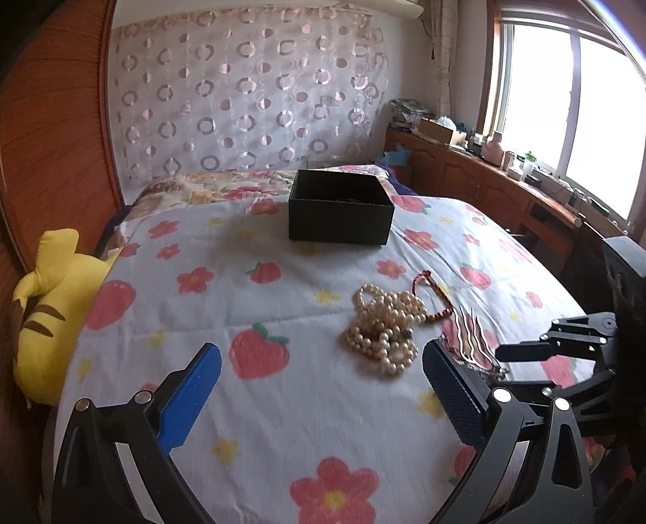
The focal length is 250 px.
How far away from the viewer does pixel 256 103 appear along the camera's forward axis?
1638 mm

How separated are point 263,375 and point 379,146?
7.844 feet

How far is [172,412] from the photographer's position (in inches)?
2.38

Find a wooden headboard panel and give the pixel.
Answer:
(50, 139)

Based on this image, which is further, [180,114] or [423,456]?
[180,114]

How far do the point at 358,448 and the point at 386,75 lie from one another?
247.7cm

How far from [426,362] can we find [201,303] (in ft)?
0.668

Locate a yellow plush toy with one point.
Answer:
[54, 314]

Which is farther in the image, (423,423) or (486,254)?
(486,254)

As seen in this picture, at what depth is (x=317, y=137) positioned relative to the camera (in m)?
1.970

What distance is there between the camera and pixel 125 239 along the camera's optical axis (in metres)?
0.616

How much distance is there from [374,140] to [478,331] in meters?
2.271

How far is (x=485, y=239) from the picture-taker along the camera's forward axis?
1.226 feet

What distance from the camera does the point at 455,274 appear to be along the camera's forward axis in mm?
287

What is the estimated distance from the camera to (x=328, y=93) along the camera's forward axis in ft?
5.714

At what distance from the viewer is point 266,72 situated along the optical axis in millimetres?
1497

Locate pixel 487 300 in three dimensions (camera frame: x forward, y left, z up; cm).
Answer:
(25.0, -19.6, -4.4)

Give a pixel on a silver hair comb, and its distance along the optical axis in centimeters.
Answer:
(471,338), 20.5 centimeters

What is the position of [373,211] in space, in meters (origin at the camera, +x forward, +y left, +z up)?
(0.289, -0.059, 0.060)

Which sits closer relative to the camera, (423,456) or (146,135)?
(423,456)

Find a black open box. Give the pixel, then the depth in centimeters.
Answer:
(341, 212), 29.1 centimeters
